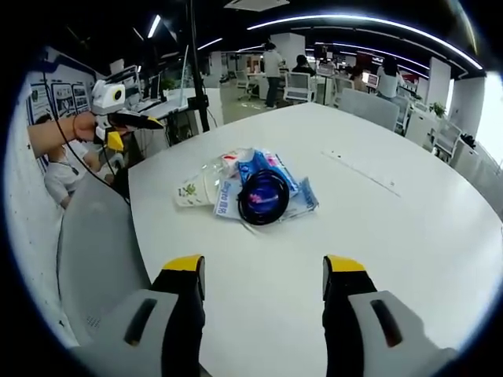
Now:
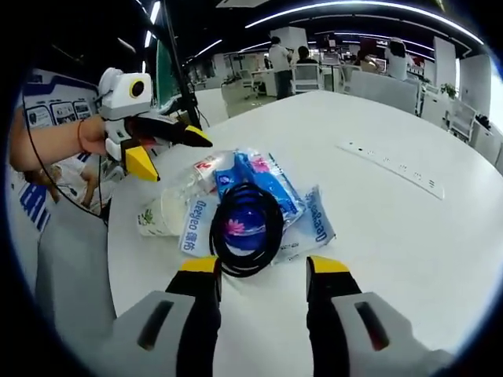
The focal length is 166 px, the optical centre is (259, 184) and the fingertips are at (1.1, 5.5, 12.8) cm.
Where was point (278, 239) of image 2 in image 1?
[285, 205]
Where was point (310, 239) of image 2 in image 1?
[303, 207]
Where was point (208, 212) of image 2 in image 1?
[234, 189]
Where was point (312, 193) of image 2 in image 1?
[303, 181]
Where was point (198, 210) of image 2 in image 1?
[226, 188]
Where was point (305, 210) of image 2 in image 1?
[299, 190]
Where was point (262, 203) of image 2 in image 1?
[277, 182]
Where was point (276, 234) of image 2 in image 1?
[284, 202]
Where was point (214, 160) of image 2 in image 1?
[236, 154]
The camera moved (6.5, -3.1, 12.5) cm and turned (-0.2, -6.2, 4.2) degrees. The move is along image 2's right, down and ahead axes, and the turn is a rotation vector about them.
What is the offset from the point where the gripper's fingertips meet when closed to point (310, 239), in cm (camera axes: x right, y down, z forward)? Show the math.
Same point in image 1: (303, 207)
Lens distortion: too large to triangulate
Depth by eye ≈ 18.7 cm
Right of the camera ≈ 6.2 cm
Down from the camera ≈ 6.8 cm
From the fingertips = (right, down, depth) - fingertips = (6.2, 6.8, 18.7) - (1.1, 5.5, 12.8) = (5.1, 1.3, 5.9) cm
Between the fingers? no
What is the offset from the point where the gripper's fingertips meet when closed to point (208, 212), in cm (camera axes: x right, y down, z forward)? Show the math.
Same point in image 1: (234, 189)
Lens distortion: small
Without the rotation = (234, 189) rotated by (0.2, 6.2, -4.2) degrees = (253, 190)
Disparity in x = 253 - 208 = 45 px
Pixels from centre = 253 - 259 = -6 px
Depth = (focal length · move right - pixels from centre · move ahead) / disparity = (166 · 6.5 - (-6) · 12.5) / 45 = (1079 - (-75)) / 45 = 1154 / 45 = 25.6 cm
Right of the camera ≈ -8.1 cm
Down from the camera ≈ 4.6 cm
From the fingertips = (right, down, depth) - fingertips = (-8.1, 4.6, 25.6) - (1.1, 5.5, 12.8) = (-9.2, -0.9, 12.8) cm
Between the fingers? no
